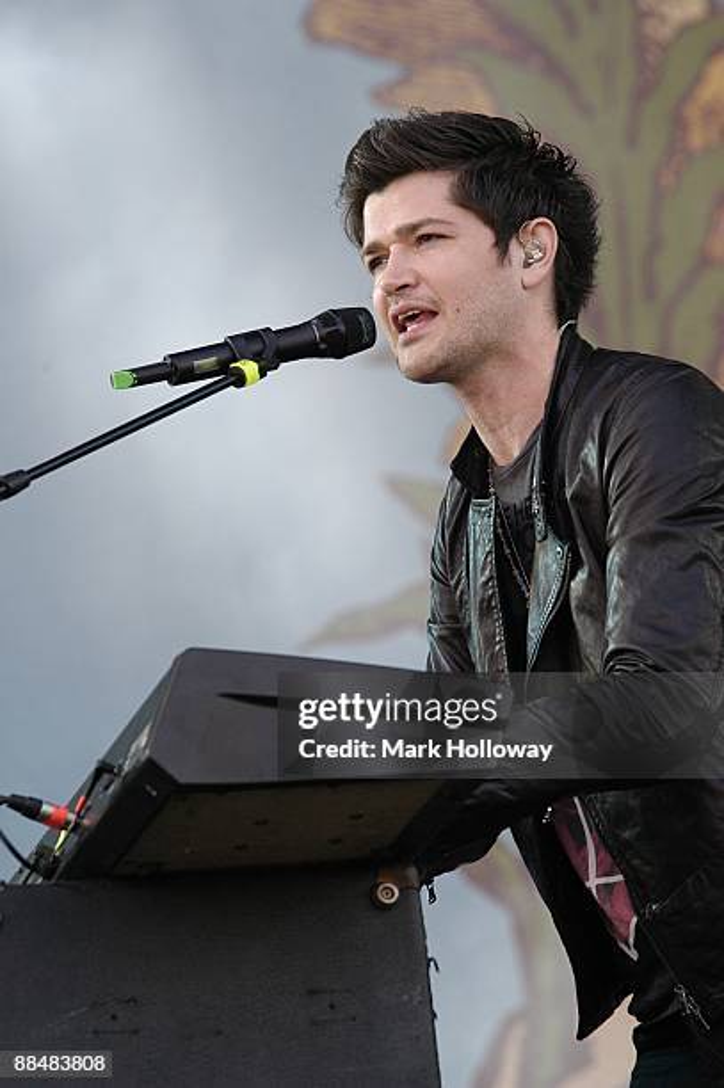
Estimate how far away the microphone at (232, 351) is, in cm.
661.6
